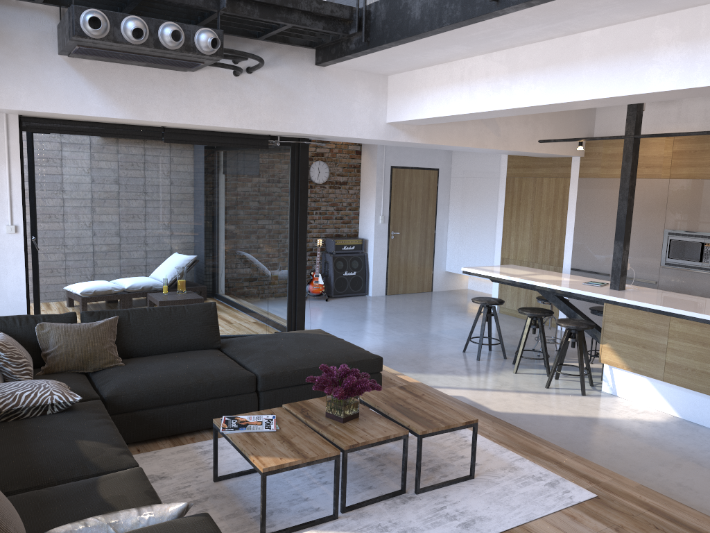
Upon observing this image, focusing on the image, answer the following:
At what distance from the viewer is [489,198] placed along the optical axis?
986 centimetres

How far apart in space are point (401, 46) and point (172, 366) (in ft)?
9.53

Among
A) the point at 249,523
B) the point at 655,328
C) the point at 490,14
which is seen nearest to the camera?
the point at 249,523

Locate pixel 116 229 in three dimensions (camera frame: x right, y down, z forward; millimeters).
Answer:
(-2274, -445, 5871)

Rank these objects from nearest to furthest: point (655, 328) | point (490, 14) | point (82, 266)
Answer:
point (490, 14) < point (655, 328) < point (82, 266)

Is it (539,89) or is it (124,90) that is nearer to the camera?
(539,89)

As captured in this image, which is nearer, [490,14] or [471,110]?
[490,14]

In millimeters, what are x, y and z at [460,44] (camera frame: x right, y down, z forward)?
(780, -1721, 4566)

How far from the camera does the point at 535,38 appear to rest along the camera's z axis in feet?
14.2

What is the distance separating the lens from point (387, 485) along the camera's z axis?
3326 millimetres

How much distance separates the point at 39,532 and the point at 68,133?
3728mm

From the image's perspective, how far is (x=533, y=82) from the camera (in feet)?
14.7

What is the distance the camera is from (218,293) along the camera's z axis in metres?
6.21

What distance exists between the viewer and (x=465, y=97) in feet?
16.7

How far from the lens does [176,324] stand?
175 inches

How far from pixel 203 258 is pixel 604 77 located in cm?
395

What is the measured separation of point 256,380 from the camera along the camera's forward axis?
13.5 ft

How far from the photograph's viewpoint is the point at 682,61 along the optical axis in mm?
3552

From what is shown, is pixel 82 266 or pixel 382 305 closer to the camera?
pixel 82 266

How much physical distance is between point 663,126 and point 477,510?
560 centimetres

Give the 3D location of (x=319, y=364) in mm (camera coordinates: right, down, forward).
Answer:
(-247, 621, 4344)

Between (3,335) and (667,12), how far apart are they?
4.35m

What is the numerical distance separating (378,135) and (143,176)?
229cm
